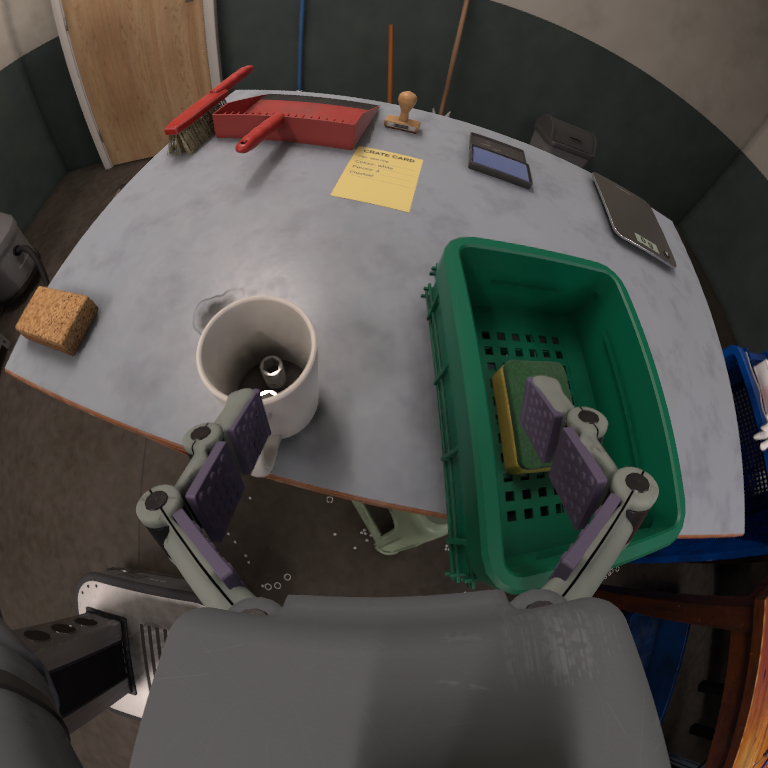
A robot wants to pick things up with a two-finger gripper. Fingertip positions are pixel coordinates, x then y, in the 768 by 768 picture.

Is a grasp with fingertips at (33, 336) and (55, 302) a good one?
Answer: No

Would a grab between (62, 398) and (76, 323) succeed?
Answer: No

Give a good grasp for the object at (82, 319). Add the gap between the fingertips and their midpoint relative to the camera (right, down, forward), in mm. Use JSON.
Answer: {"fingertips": [[52, 361], [84, 293]], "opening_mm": 90, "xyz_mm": [-358, -66, 280]}

